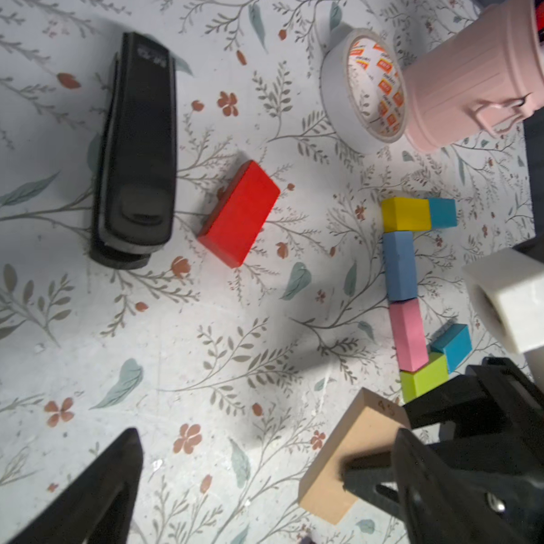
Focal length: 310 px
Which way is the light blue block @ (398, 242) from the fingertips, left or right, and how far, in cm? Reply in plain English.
The arm's lateral step to align the jaws with the light blue block @ (398, 242) is 12.3 cm to the right.
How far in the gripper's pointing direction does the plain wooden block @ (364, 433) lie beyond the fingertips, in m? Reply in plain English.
For the fingertips to be even with the plain wooden block @ (364, 433), the arm must advance 0.037 m.
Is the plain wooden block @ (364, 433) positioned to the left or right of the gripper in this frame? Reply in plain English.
Aligning the TCP with the plain wooden block @ (364, 433) requires a shift to the right.
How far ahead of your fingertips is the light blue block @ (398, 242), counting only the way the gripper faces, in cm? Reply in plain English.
In the gripper's forward direction, the gap from the tips to the light blue block @ (398, 242) measures 20.0 cm.
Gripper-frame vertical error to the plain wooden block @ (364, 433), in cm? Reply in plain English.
The up/down move of the end effector in its own frame that lines it up with the plain wooden block @ (364, 433) is 4.6 cm down.
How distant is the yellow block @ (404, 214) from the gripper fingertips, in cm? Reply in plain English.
The straight-line distance between the gripper tips and the yellow block @ (404, 214) is 25.5 cm.
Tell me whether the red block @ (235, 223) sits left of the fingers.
Yes
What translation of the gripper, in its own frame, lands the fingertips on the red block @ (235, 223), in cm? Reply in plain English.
Measured from the fingertips in the gripper's own frame, the red block @ (235, 223) lies 1.9 cm to the left, 2.9 cm up and 11.5 cm forward.
